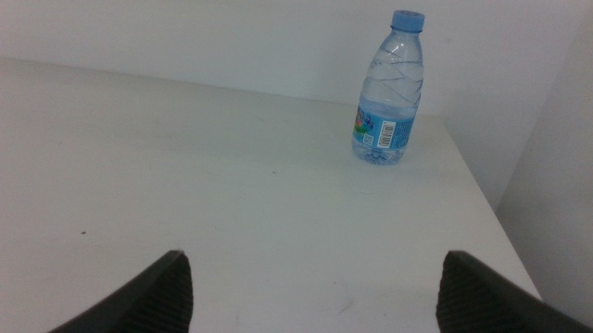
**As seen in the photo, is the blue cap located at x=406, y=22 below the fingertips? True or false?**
False.

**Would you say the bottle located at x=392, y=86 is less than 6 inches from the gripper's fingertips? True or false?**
false

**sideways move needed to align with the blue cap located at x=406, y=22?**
10.2 centimetres right, approximately.

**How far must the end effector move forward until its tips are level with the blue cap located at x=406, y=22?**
34.5 centimetres more.

